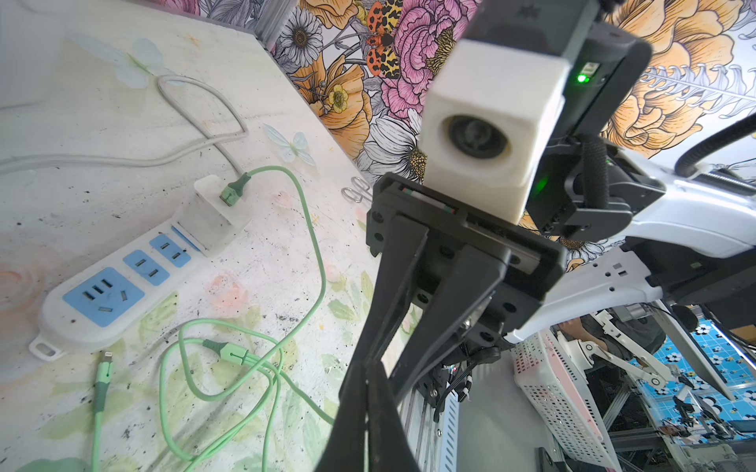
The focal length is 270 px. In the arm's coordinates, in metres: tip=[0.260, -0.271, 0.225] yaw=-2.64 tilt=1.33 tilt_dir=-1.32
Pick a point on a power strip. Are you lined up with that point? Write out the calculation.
Power strip: at (93, 307)
Where the gripper would land if lowered vertically: (174, 443)
Gap right in the picture: about -0.093 m
Gap up in the picture: about 0.067 m
Picture right, in the arm's axes = (cos(yaw), sin(yaw)) = (cos(-2.64), sin(-2.64)) = (-0.877, -0.481)
Picture up, in the arm's axes = (-sin(yaw), cos(yaw)) = (0.481, -0.877)
Move = gap right * picture right + gap up * picture up = -0.093 * (-0.877, -0.481) + 0.067 * (0.481, -0.877) = (0.114, -0.014) m
Goal = tip + move = (0.260, -0.271) + (0.114, -0.014) = (0.374, -0.285) m
Distance to move = sqrt(0.114^2 + (-0.014)^2) = 0.115 m
Lined up (within 0.02 m)? 0.115 >= 0.02, so no
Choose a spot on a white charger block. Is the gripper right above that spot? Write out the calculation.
White charger block: at (211, 222)
Where the gripper would land if lowered vertically: (174, 443)
Gap right in the picture: about -0.055 m (measured in the arm's xy plane; from this camera angle, the point appears right of the landing spot)
Gap up in the picture: about 0.148 m
Picture right, in the arm's axes = (cos(yaw), sin(yaw)) = (cos(-2.64), sin(-2.64)) = (-0.877, -0.481)
Picture up, in the arm's axes = (-sin(yaw), cos(yaw)) = (0.481, -0.877)
Move = gap right * picture right + gap up * picture up = -0.055 * (-0.877, -0.481) + 0.148 * (0.481, -0.877) = (0.119, -0.103) m
Goal = tip + move = (0.260, -0.271) + (0.119, -0.103) = (0.379, -0.374) m
Distance to move = sqrt(0.119^2 + (-0.103)^2) = 0.157 m
Lined up (within 0.02 m)? 0.157 >= 0.02, so no
